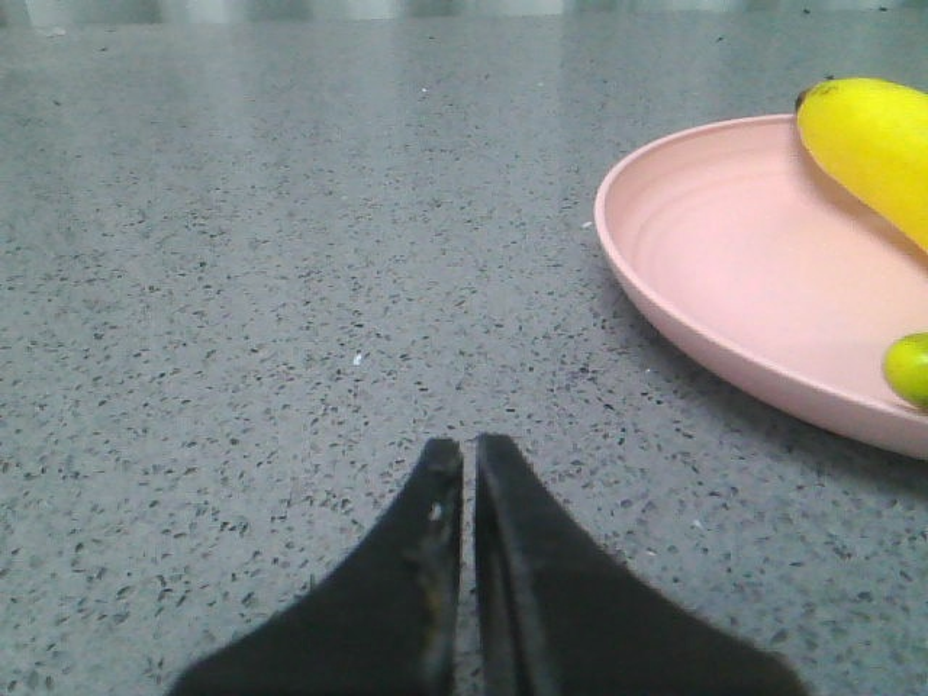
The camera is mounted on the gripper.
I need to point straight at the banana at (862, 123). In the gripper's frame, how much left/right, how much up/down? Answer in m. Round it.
0.14 metres right, 0.05 metres up

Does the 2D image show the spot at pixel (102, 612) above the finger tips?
no

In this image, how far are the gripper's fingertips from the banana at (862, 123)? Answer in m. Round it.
approx. 0.22 metres

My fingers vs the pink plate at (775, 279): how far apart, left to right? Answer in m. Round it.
0.11 metres right

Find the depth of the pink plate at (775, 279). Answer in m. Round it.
approx. 0.25 metres

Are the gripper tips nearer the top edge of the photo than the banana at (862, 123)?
no

